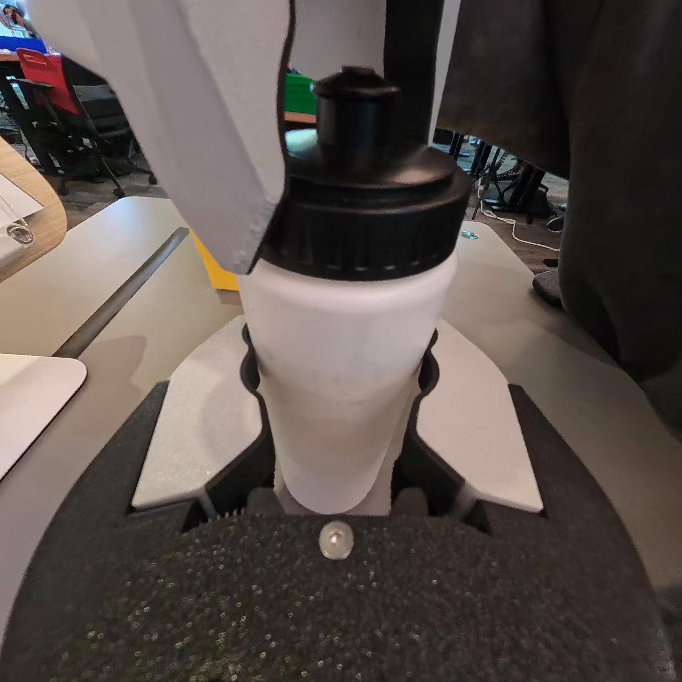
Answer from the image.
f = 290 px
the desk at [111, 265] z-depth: 39 centimeters
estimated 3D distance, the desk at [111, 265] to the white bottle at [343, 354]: 46 centimeters
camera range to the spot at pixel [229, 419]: 8 centimeters
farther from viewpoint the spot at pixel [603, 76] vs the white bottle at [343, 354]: the spot at pixel [603, 76]
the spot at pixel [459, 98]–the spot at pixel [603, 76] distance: 10 centimeters
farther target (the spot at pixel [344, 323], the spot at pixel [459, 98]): the spot at pixel [459, 98]
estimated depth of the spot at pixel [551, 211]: 273 centimeters
